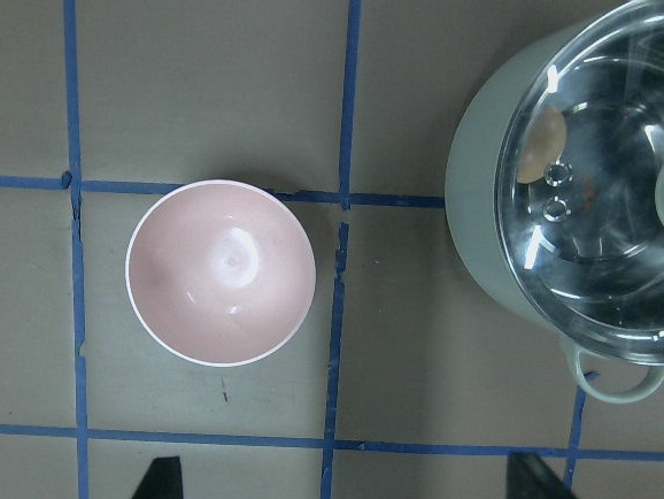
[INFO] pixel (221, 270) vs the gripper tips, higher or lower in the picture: higher
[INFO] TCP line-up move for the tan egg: right 7 in, up 5 in
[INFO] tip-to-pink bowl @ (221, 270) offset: left 3 in, up 1 in, forward 13 in
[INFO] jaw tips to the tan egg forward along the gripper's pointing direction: 10 in
